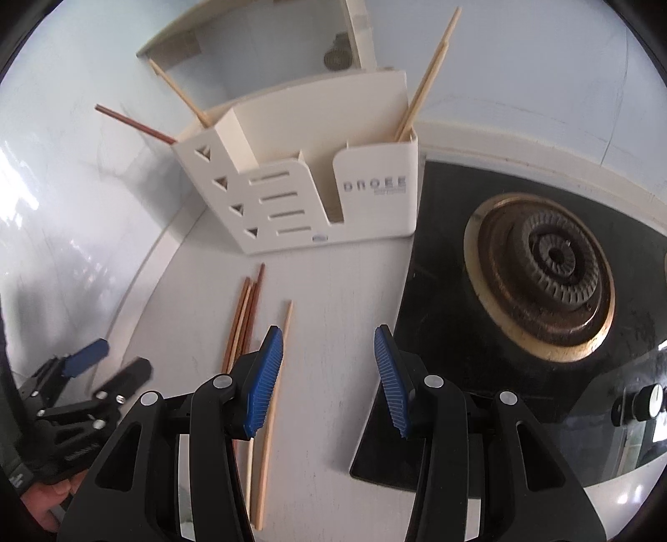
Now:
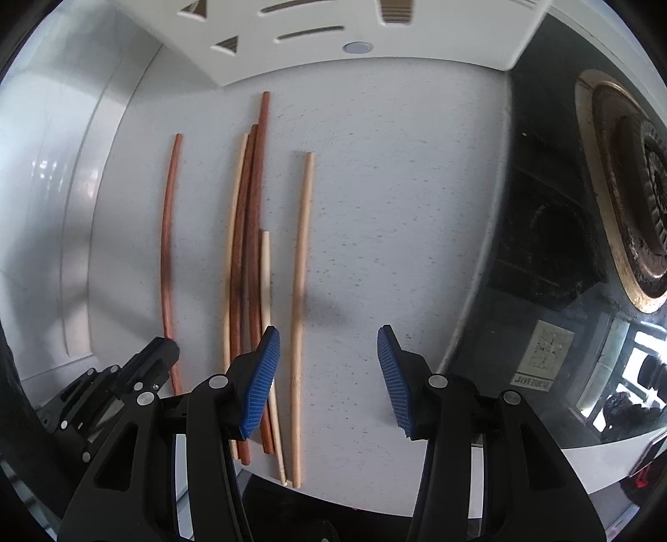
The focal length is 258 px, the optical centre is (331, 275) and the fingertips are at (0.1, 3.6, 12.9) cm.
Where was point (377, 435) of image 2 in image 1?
[325, 479]
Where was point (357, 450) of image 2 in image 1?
[309, 493]
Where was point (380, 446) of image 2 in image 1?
[328, 491]
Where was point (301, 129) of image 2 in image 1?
[284, 287]
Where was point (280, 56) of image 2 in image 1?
[275, 243]
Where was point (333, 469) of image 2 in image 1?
[290, 513]
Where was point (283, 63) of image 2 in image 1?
[277, 246]
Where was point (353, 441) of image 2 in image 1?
[306, 485]
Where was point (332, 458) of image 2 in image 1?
[289, 503]
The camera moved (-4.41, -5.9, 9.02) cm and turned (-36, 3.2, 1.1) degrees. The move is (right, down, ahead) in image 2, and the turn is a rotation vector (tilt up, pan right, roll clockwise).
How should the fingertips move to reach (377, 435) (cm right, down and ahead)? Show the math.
In image 1: (325, 479)
Lens distortion: too large to triangulate
Depth by eye ≈ 13.8 cm
Right of the camera ≈ 2.9 cm
Down from the camera ≈ 10.1 cm
Offset = (right, down, depth) - fingertips = (2.9, 10.1, 13.8) - (0.1, 3.6, 12.9) = (2.8, 6.5, 0.9) cm
Between the fingers? no
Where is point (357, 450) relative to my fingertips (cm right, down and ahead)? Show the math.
In image 1: (309, 493)
Lens distortion: too large to triangulate
Depth by eye ≈ 14.1 cm
Right of the camera ≈ 1.7 cm
Down from the camera ≈ 11.6 cm
Offset = (right, down, depth) - fingertips = (1.7, 11.6, 14.1) - (0.1, 3.6, 12.9) = (1.6, 8.0, 1.2) cm
Between the fingers? no
